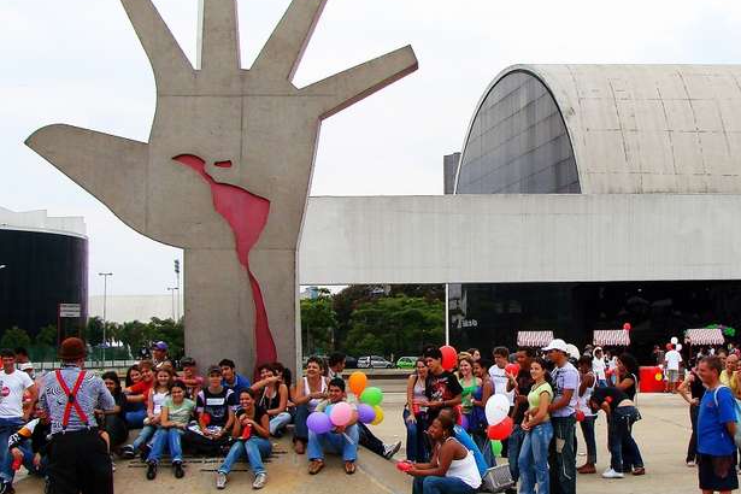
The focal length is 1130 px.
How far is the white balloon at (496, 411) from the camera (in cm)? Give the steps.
Endpoints: (497, 393), (497, 424)
True size ≈ 32.1 cm
Apparent size = 424 - 393 = 31 px
Distance = focal length × true size / apparent size = 1130 × 32.1 / 31 = 1170.1 cm
